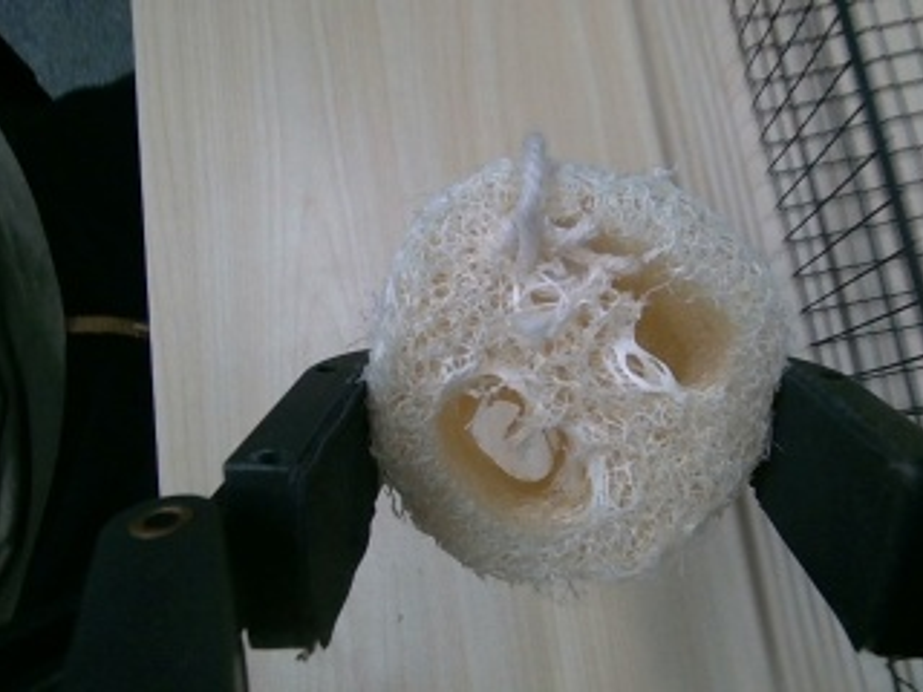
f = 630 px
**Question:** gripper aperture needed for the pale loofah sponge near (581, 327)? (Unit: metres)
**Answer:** Approximately 0.050 m.

